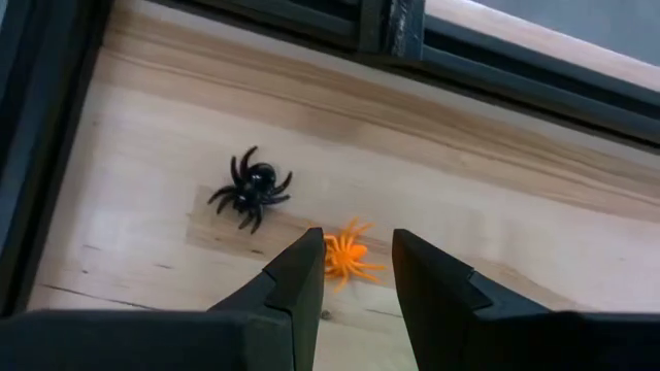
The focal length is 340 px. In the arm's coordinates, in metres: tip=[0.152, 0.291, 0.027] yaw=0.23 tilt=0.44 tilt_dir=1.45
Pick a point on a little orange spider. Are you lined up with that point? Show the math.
Little orange spider: at (350, 254)
Spot straight below the gripper: (343, 237)
Gap right in the image ≈ 0.002 m
Gap up in the image ≈ -0.008 m
Image right, in the arm's axes = (cos(yaw), sin(yaw)) = (cos(0.23), sin(0.23)) = (0.974, 0.228)
Image up, in the arm's axes = (-sin(yaw), cos(yaw)) = (-0.228, 0.974)
Move = gap right * image right + gap up * image up = 0.002 * (0.974, 0.228) + (-0.008) * (-0.228, 0.974) = (0.004, -0.007) m
New position = tip + move = (0.152, 0.291) + (0.004, -0.007) = (0.156, 0.284) m
Distance to move = sqrt(0.004^2 + (-0.007)^2) = 0.008 m
Lined up (within 0.02 m)? 0.008 < 0.02, so yes
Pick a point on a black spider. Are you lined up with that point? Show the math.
Black spider: at (250, 191)
Spot straight below the gripper: (343, 237)
Gap right in the image ≈ -0.040 m
Gap up in the image ≈ 0.020 m
Image right, in the arm's axes = (cos(yaw), sin(yaw)) = (cos(0.23), sin(0.23)) = (0.974, 0.228)
Image up, in the arm's axes = (-sin(yaw), cos(yaw)) = (-0.228, 0.974)
Move = gap right * image right + gap up * image up = -0.040 * (0.974, 0.228) + 0.020 * (-0.228, 0.974) = (-0.044, 0.010) m
New position = tip + move = (0.152, 0.291) + (-0.044, 0.010) = (0.108, 0.301) m
Distance to move = sqrt((-0.044)^2 + 0.010^2) = 0.045 m
Lined up (within 0.02 m)? 0.045 >= 0.02, so no
